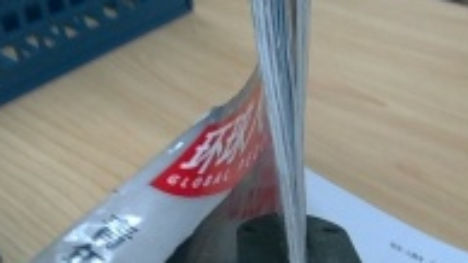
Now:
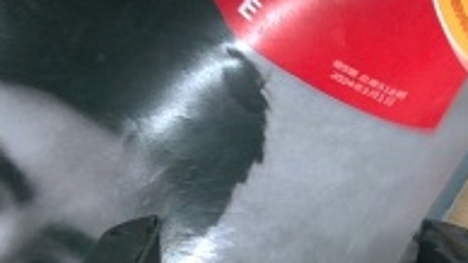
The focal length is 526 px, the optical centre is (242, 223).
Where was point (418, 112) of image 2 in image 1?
out of view
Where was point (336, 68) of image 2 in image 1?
out of view
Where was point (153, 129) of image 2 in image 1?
out of view
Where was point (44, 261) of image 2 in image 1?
out of view
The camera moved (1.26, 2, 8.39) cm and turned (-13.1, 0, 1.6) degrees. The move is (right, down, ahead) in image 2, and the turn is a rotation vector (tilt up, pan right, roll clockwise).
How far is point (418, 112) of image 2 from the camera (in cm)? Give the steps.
In image 1: out of view, so can't triangulate
Estimated depth ≈ 11.4 cm
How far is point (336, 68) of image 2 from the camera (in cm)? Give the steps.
In image 1: out of view, so can't triangulate
Estimated depth ≈ 12.0 cm
